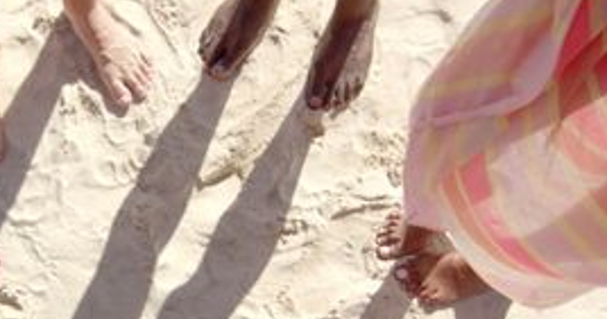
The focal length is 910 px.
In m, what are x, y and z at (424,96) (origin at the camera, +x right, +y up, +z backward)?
(0.18, 0.10, -1.48)

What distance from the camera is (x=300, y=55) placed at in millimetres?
2110

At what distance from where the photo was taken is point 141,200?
194cm

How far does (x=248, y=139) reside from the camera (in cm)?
202

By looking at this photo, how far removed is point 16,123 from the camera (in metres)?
1.98

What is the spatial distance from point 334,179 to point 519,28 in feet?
2.59

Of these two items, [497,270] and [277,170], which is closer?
[497,270]

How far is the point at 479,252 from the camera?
1.62m

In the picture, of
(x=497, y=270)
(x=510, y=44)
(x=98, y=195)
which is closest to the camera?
(x=510, y=44)

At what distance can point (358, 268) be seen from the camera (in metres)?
1.93

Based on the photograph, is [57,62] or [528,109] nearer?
[528,109]

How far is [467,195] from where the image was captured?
149 centimetres

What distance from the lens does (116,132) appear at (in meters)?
2.00

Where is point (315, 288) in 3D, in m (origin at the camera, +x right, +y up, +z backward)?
(0.02, -0.27, -1.91)

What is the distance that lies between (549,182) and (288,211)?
0.71 meters

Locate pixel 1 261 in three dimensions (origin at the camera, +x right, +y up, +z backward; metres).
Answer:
(-0.64, -0.21, -1.87)

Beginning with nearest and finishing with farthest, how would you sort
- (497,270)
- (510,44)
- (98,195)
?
1. (510,44)
2. (497,270)
3. (98,195)

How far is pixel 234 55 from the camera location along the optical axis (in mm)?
2023

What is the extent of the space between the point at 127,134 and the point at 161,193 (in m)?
0.16

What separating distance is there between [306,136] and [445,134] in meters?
0.62

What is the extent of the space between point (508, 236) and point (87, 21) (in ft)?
3.37

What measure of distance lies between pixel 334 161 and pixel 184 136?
0.33 meters

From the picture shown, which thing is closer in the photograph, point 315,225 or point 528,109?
point 528,109
